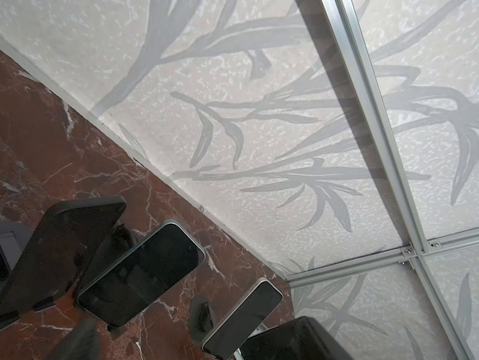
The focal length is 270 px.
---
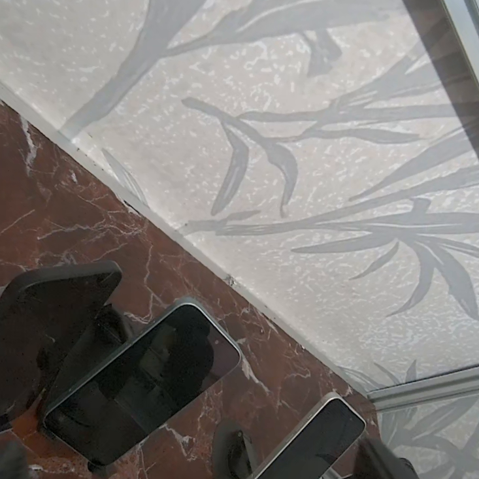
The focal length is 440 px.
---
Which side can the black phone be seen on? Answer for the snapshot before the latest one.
left
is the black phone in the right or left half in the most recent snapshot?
left
